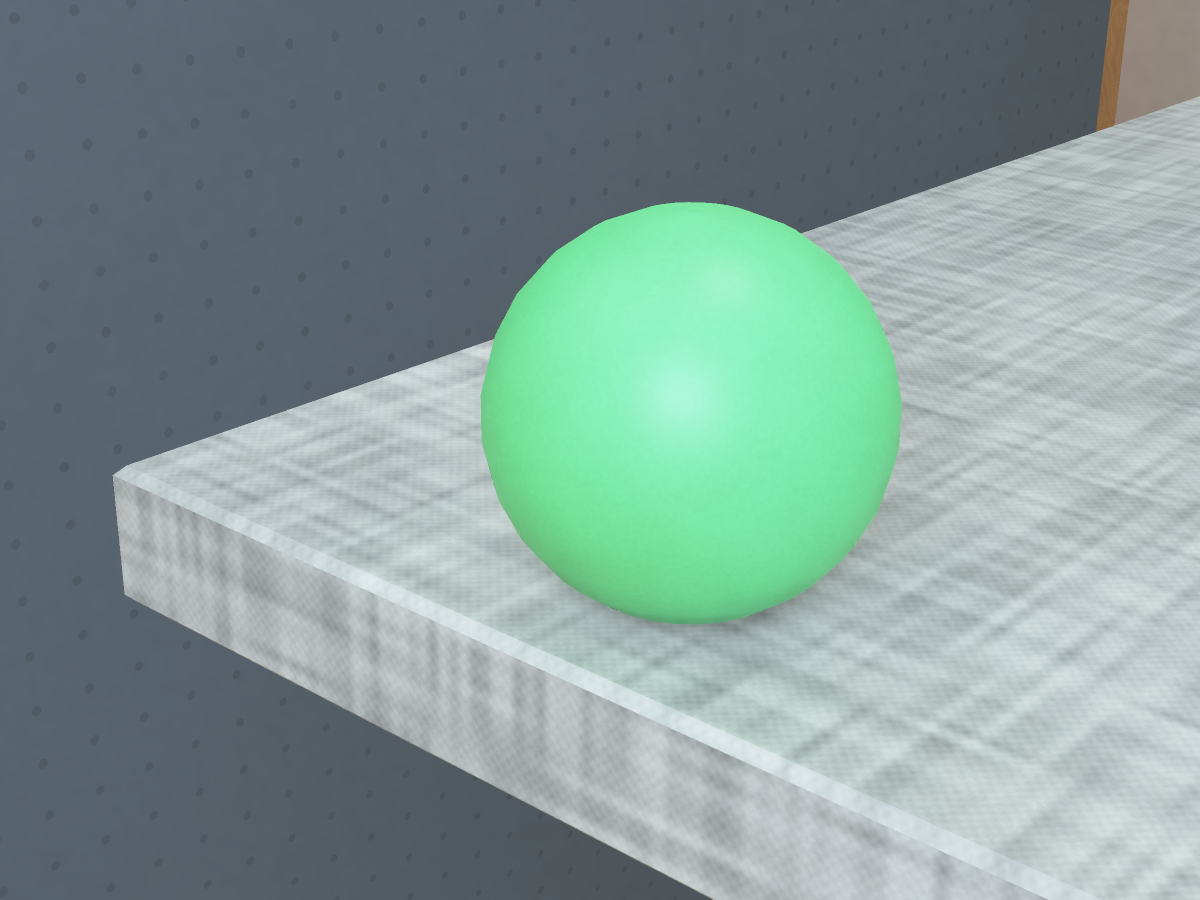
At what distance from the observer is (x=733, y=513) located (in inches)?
10.36

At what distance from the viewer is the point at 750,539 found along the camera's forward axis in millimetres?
266

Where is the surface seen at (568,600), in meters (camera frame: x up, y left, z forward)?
(-0.025, 0.005, 0.305)

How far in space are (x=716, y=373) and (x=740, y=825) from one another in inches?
2.61

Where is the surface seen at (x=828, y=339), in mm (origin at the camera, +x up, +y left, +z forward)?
(16, -33, 267)

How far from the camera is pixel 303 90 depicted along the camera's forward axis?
0.720 meters

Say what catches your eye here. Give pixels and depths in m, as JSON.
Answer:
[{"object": "ball", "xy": [691, 413], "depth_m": 0.259}]

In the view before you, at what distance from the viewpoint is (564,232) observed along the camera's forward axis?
0.861 meters

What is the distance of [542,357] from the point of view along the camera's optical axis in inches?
10.62

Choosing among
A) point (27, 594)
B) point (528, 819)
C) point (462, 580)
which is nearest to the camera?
point (462, 580)

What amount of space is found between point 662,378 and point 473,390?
140 millimetres

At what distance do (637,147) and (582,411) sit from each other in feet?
2.093

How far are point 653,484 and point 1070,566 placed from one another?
95 mm

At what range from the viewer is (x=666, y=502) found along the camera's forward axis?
0.262 m

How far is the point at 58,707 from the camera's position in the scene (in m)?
0.708

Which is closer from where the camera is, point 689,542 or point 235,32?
point 689,542

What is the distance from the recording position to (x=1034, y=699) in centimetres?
27.7

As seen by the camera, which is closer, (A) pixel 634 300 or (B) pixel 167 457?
(A) pixel 634 300
